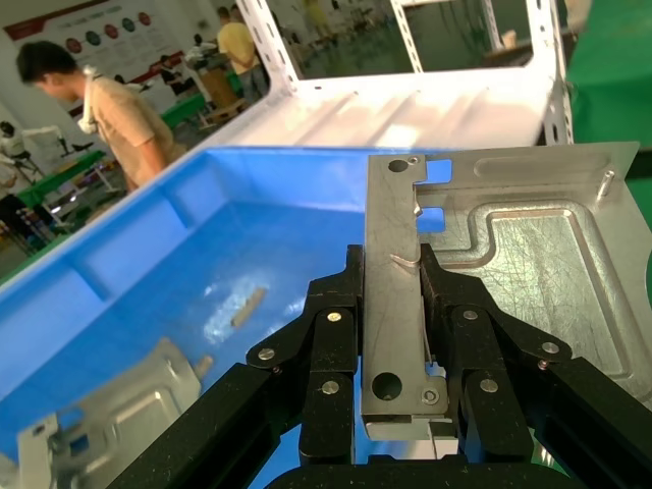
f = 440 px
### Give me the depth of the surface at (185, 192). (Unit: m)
0.52 meters or so.

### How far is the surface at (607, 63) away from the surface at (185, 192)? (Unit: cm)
Around 133 centimeters, point to point.

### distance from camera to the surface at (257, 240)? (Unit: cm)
Somewhere near 48 centimeters.

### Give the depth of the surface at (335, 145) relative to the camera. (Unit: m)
Approximately 0.61 meters.

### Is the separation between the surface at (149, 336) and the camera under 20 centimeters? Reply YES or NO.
NO

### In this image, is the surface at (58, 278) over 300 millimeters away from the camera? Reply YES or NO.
YES

